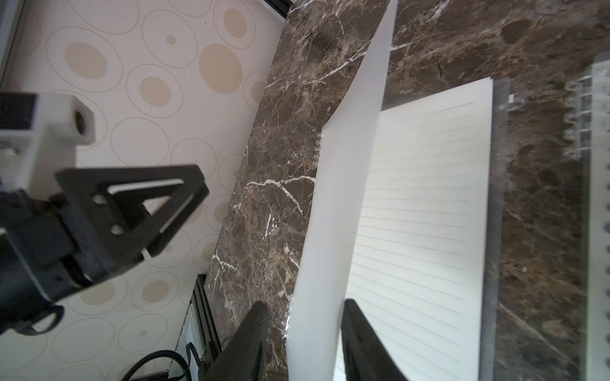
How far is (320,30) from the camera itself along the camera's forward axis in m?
0.38

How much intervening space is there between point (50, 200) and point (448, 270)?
0.26 meters

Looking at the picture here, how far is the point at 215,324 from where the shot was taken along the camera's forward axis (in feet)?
1.47

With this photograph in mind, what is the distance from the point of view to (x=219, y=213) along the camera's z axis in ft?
2.00

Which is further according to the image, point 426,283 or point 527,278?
point 426,283

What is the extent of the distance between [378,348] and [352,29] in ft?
1.19

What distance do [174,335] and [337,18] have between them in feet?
2.67

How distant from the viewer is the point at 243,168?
1.724 feet

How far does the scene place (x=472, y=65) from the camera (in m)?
0.17

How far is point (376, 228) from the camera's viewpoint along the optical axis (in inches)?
8.10

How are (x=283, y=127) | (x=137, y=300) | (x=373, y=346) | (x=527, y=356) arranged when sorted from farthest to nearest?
(x=137, y=300) → (x=283, y=127) → (x=527, y=356) → (x=373, y=346)

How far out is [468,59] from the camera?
0.579 feet

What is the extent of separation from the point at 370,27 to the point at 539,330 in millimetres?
320

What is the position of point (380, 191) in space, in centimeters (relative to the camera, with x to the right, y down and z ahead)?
(7.7, 0.2, 21.1)

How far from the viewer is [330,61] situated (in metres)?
0.34

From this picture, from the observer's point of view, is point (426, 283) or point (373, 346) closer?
point (373, 346)

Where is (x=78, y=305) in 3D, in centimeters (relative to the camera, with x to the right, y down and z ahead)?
(-49.7, 24.1, 47.1)
